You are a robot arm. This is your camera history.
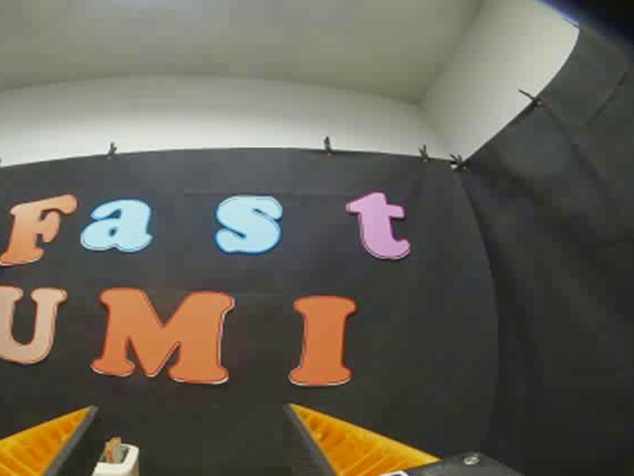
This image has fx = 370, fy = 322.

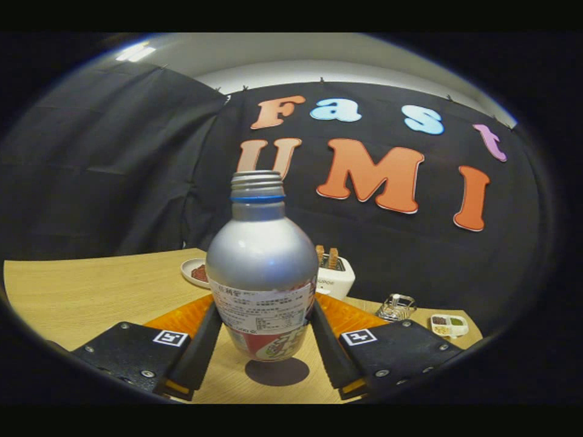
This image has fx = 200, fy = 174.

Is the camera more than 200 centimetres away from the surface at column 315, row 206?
nope
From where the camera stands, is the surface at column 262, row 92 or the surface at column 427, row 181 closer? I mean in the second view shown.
the surface at column 427, row 181
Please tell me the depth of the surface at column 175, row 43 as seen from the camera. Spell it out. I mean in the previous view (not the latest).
one hundred sixty-six centimetres
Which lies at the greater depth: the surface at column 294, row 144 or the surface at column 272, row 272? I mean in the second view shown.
the surface at column 294, row 144
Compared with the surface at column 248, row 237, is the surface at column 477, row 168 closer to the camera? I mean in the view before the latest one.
nope
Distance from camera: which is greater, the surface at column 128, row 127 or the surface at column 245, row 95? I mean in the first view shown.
the surface at column 245, row 95
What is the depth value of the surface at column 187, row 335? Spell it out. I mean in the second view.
seven centimetres
